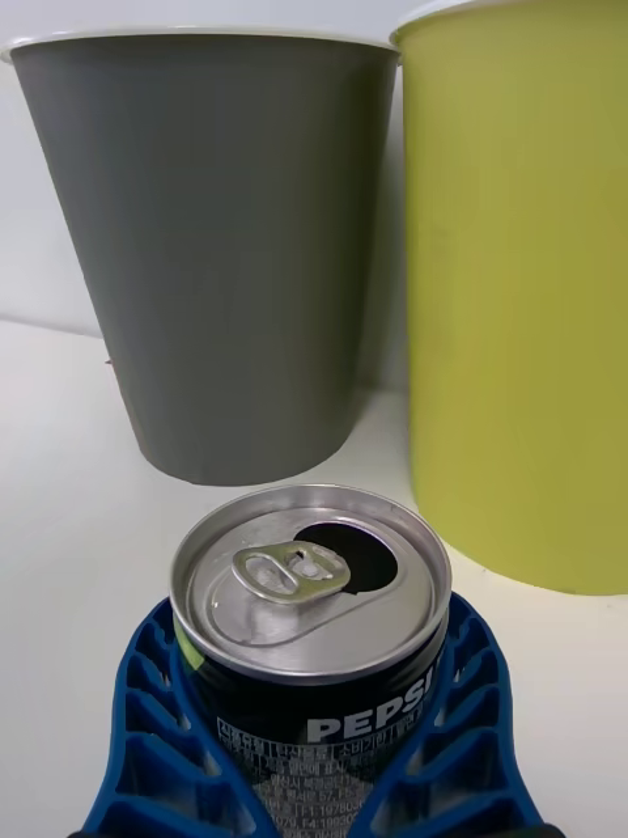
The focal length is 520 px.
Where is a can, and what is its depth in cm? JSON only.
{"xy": [295, 705], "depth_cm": 8.7}
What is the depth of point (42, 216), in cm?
52.4
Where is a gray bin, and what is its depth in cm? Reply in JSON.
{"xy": [221, 233], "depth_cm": 23.7}
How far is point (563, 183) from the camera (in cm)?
15.8
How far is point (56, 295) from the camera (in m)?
0.564
